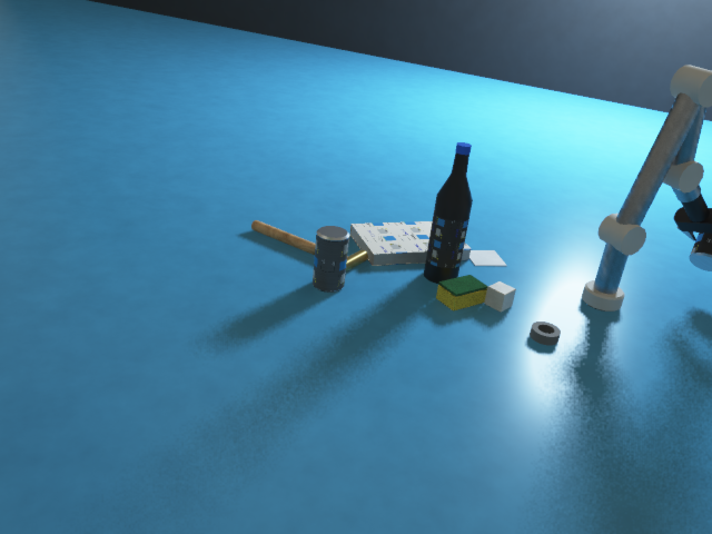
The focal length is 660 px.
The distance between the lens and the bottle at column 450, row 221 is 4.4 feet.
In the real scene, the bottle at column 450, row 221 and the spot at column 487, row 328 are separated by 0.8 feet, point to point.
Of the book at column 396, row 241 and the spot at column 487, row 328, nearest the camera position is the spot at column 487, row 328.
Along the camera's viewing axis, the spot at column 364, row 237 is 5.0 feet out.
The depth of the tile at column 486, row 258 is 5.1 feet.
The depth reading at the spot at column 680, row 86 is 4.0 feet.
